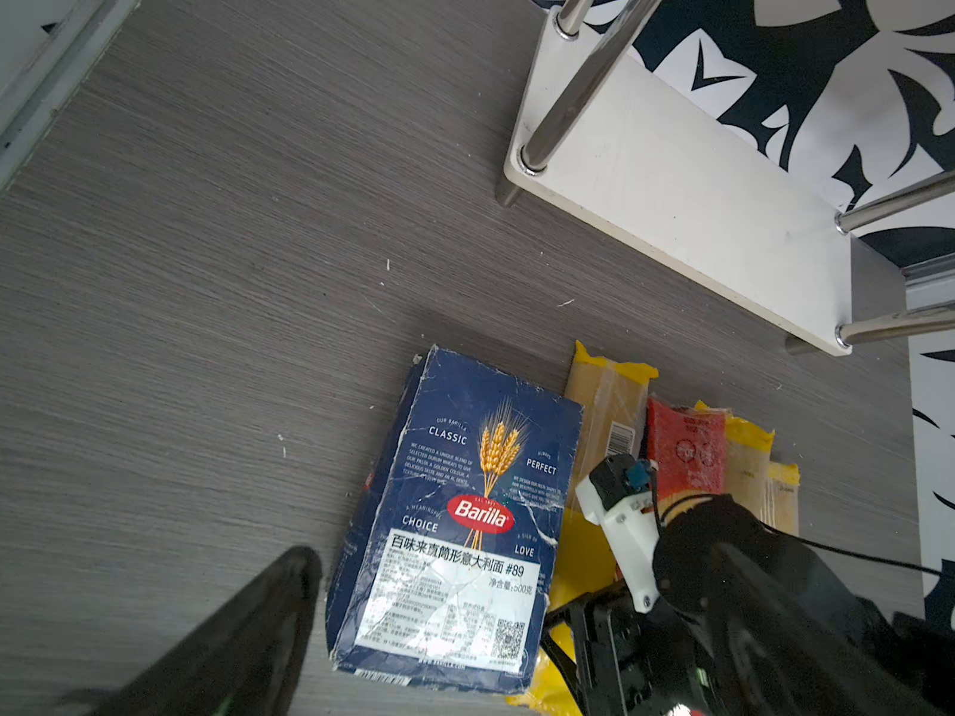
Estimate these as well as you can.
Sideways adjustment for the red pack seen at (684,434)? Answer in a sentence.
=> The left-right offset of the red pack seen at (684,434) with respect to the end effector is 17.7 centimetres to the right.
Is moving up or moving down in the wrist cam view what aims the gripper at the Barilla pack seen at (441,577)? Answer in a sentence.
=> In the camera picture, the vertical way to aim at the Barilla pack seen at (441,577) is down.
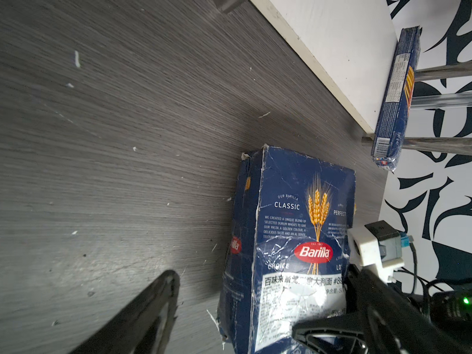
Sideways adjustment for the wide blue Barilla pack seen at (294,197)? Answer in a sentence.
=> The left-right offset of the wide blue Barilla pack seen at (294,197) with respect to the end effector is 3.2 centimetres to the right.
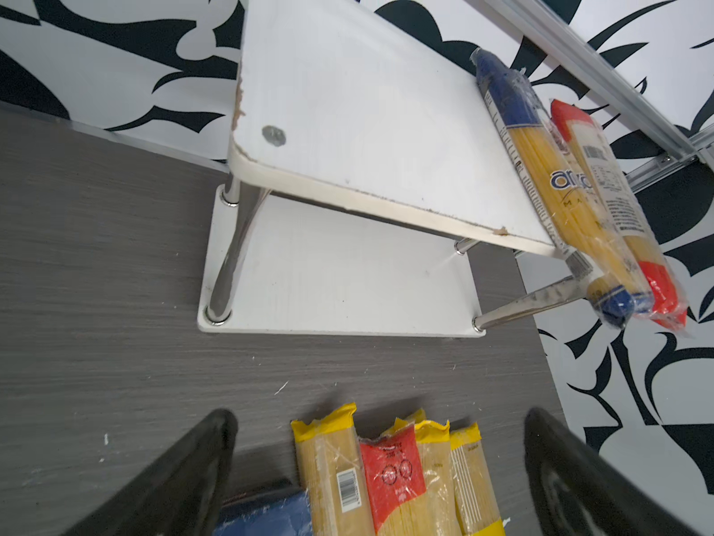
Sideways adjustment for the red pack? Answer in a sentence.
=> The left-right offset of the red pack with respect to the end effector is 2.3 centimetres to the right.
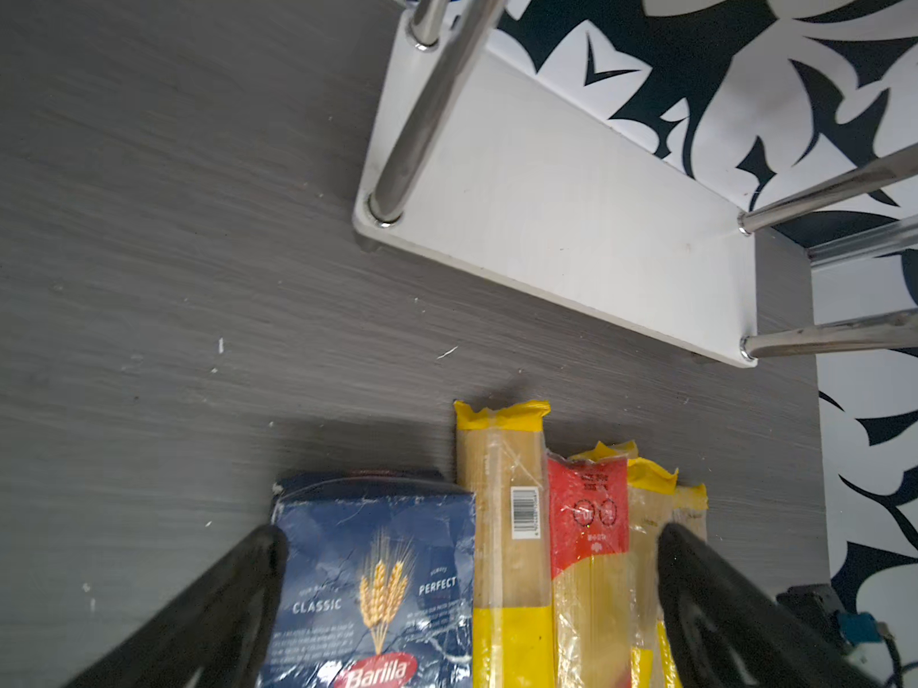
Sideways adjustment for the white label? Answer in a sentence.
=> The left-right offset of the white label with respect to the end effector is 5.1 centimetres to the right.
